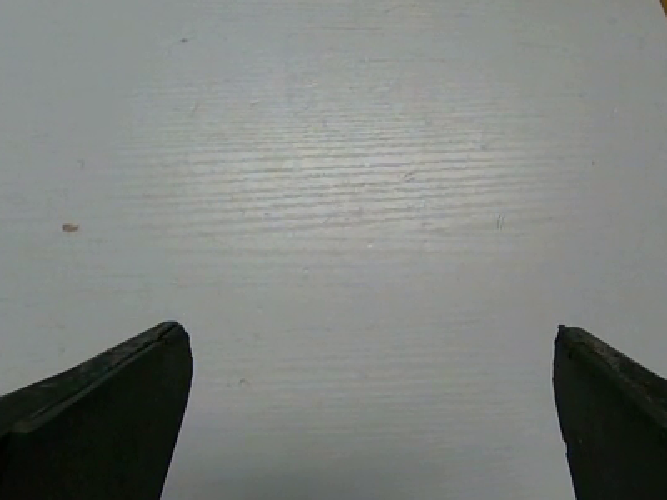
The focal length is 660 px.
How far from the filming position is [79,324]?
30.3 centimetres

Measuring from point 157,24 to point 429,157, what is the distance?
14.2 cm

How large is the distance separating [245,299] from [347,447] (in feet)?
0.273

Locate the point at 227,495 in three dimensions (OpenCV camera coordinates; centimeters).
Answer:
(-4.8, 11.1, 29.8)

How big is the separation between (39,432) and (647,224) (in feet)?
0.995

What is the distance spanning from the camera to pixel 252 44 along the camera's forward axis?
31.8 centimetres

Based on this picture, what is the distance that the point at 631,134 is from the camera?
0.321m

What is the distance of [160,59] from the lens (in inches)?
12.41

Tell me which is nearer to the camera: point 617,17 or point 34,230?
point 34,230

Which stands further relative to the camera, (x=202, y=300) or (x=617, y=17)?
(x=617, y=17)

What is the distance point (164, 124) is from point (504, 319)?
0.185 meters

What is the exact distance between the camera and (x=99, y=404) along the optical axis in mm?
108

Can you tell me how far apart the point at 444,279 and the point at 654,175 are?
0.122 m

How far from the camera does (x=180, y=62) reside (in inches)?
12.42

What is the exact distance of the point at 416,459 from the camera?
30.3 centimetres

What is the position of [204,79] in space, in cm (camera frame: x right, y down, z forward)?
(-6.0, -8.0, 31.5)

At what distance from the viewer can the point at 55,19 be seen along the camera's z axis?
0.315 meters

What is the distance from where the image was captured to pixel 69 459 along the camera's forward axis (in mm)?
99

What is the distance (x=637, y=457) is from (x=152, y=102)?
27.4cm

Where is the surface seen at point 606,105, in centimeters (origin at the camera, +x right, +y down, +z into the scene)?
(13.8, -7.3, 32.2)

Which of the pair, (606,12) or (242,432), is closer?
(242,432)
